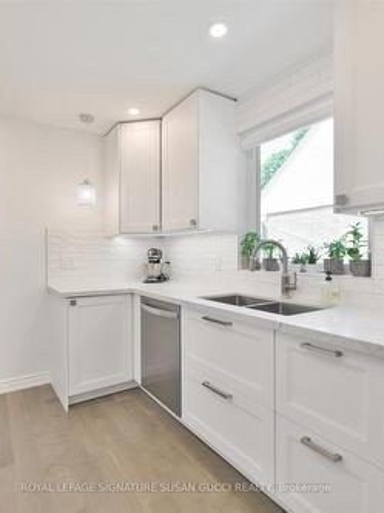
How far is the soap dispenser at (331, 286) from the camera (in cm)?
173.8
